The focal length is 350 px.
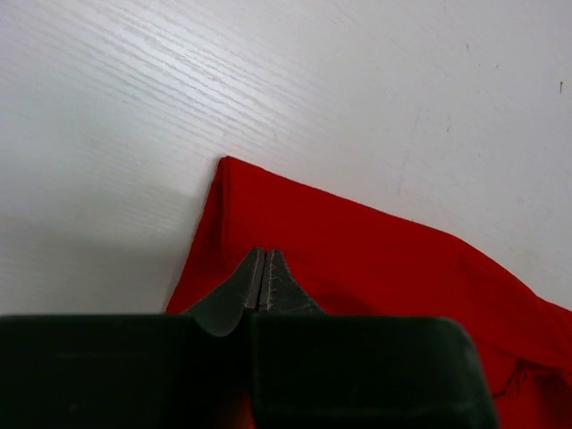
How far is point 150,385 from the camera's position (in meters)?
0.03

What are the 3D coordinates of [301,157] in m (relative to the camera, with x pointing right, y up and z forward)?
(0.014, 0.037, 0.215)

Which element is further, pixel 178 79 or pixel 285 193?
pixel 285 193

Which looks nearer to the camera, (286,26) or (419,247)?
(286,26)

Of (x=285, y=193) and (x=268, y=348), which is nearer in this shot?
(x=268, y=348)

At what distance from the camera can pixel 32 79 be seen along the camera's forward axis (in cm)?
15.2

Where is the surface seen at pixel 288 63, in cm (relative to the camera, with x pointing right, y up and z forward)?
(0.5, 8.8, 19.9)

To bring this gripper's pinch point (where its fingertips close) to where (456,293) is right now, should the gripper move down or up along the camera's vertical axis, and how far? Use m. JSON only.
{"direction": "down", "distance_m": 0.047}

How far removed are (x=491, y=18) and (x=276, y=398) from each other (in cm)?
31.8

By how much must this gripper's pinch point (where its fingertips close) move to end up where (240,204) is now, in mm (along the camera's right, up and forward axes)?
(-16, 24, 48)

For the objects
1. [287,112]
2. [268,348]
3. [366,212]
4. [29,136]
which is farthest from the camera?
[366,212]

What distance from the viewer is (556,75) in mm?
298

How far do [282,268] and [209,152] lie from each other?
9.8 cm

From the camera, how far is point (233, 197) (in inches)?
7.70

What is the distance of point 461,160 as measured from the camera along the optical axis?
272 mm

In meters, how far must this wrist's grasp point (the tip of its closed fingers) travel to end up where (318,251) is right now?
0.08

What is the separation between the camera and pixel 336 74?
0.21m

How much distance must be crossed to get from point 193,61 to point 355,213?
13.4cm

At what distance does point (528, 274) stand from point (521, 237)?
0.05 metres

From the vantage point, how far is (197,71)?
0.18 m

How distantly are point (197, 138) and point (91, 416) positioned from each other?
0.561 ft

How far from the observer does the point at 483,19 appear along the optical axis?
0.25 m

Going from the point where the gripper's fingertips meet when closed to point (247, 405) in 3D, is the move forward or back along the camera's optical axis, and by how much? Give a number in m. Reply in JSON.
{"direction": "back", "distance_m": 0.076}

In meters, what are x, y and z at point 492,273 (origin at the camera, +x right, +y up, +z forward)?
(0.187, -0.049, 0.304)

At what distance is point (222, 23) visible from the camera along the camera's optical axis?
0.18 m

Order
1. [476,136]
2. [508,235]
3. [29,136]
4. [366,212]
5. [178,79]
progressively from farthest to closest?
1. [508,235]
2. [476,136]
3. [366,212]
4. [178,79]
5. [29,136]

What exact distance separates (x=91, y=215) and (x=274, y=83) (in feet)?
0.40
